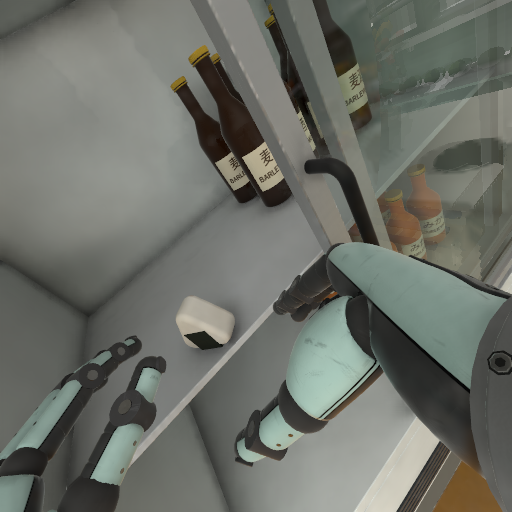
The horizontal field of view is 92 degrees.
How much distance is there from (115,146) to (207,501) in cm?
69.3

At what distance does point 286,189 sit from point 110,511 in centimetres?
43.4

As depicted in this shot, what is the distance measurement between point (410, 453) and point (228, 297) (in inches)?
16.45

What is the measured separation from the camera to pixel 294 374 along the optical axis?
0.311 ft

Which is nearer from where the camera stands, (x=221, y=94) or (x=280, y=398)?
(x=280, y=398)

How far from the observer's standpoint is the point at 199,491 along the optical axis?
0.41 meters

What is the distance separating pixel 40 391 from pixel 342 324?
419 mm

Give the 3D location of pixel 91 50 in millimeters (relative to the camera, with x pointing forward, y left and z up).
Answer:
(474, 318, 397)

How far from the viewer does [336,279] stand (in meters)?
0.11

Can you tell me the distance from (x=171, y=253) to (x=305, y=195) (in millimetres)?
480

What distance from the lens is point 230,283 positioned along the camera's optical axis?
0.36 meters

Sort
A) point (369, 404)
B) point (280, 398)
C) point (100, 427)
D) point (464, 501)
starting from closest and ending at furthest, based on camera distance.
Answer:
point (280, 398)
point (100, 427)
point (369, 404)
point (464, 501)

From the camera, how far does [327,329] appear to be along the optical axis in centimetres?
8.5

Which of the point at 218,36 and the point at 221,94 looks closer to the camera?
the point at 218,36

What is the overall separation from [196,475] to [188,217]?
0.54 m

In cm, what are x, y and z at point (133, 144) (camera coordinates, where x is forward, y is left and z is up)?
(54.5, 27.2, 24.7)

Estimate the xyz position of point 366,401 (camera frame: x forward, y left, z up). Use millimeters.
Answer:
(443, -199, -262)

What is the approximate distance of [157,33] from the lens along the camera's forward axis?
0.52 m

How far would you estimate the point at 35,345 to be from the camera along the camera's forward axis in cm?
37.6

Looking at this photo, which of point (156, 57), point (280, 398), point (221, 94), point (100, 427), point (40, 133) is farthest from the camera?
point (156, 57)

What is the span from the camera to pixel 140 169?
56.3 centimetres

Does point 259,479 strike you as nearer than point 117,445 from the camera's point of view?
No

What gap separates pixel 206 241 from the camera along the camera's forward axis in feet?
1.73
